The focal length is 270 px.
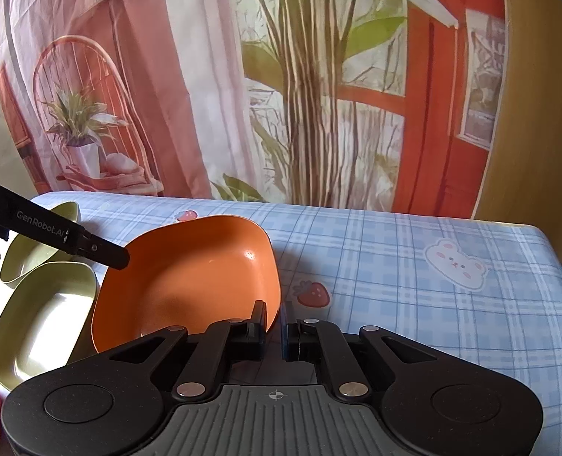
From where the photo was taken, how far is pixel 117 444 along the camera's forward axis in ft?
0.104

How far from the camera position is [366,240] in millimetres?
256

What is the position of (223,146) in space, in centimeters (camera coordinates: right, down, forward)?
(-8.5, -12.1, 39.2)

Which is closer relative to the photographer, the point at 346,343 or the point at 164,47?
the point at 346,343

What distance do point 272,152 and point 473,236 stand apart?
27.5 centimetres

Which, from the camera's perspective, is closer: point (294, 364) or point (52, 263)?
point (294, 364)

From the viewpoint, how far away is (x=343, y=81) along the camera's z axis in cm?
27.0

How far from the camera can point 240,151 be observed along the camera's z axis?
15.27 inches

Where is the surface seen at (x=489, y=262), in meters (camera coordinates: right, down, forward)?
(0.206, 0.031, 0.214)

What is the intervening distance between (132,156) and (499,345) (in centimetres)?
59.3

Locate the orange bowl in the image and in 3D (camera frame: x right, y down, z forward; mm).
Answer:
(186, 277), at (-76, 40, 211)

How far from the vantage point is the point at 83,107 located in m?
0.405

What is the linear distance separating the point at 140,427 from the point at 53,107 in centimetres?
71.9

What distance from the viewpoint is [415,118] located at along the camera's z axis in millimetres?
259

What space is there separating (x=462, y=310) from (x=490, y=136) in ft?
0.635

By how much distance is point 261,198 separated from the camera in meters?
0.429

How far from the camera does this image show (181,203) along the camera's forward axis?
0.351 m
